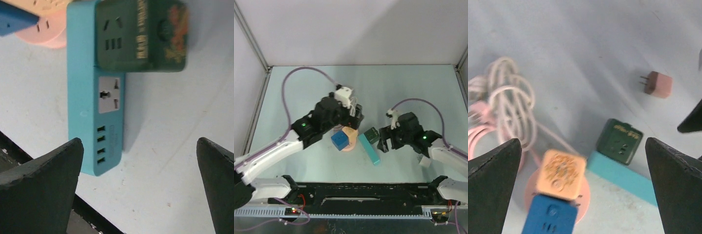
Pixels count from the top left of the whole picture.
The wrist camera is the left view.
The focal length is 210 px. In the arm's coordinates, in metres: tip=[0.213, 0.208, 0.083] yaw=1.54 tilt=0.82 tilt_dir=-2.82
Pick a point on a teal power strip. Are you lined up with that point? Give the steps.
Teal power strip: pixel (94, 112)
Where the gripper would land, going straight down: (164, 126)
Gap right in the picture: about -0.050 m
Gap up in the picture: about 0.018 m
Picture right, in the arm's axes = (cos(yaw), sin(yaw)) = (cos(1.54), sin(1.54)) = (0.031, 1.000)
Picture up, in the arm's axes = (-sin(yaw), cos(yaw)) = (-1.000, 0.031)
Move = gap right * picture right + gap up * picture up = -0.050 * (0.031, 1.000) + 0.018 * (-1.000, 0.031) = (-0.020, -0.049) m
Target = tip + move = (0.213, 0.208) + (-0.020, -0.049) = (0.193, 0.159) m
Length of the move = sqrt((-0.020)^2 + (-0.049)^2) = 0.053 m
Lined up (within 0.02 m)? 0.053 >= 0.02, so no
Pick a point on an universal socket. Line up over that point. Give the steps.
Universal socket: pixel (109, 95)
Where the gripper would land, going straight down: (164, 126)
Gap right in the picture: about -0.046 m
Gap up in the picture: about 0.033 m
Picture right, in the arm's axes = (cos(yaw), sin(yaw)) = (cos(1.54), sin(1.54)) = (0.031, 1.000)
Picture up, in the arm's axes = (-sin(yaw), cos(yaw)) = (-1.000, 0.031)
Move = gap right * picture right + gap up * picture up = -0.046 * (0.031, 1.000) + 0.033 * (-1.000, 0.031) = (-0.034, -0.045) m
Target = tip + move = (0.213, 0.208) + (-0.034, -0.045) = (0.179, 0.163) m
Length of the move = sqrt((-0.034)^2 + (-0.045)^2) = 0.056 m
Lined up before moving (within 0.02 m)? 0.056 >= 0.02, so no
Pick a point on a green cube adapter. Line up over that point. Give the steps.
Green cube adapter: pixel (141, 34)
Where the gripper would land, going straight down: (164, 126)
Gap right in the picture: about 0.002 m
Gap up in the picture: about 0.075 m
Picture right, in the arm's axes = (cos(yaw), sin(yaw)) = (cos(1.54), sin(1.54)) = (0.031, 1.000)
Picture up, in the arm's axes = (-sin(yaw), cos(yaw)) = (-1.000, 0.031)
Move = gap right * picture right + gap up * picture up = 0.002 * (0.031, 1.000) + 0.075 * (-1.000, 0.031) = (-0.075, 0.004) m
Target = tip + move = (0.213, 0.208) + (-0.075, 0.004) = (0.138, 0.212) m
Length of the move = sqrt((-0.075)^2 + 0.004^2) = 0.075 m
Lined up before moving (within 0.02 m)? 0.075 >= 0.02, so no
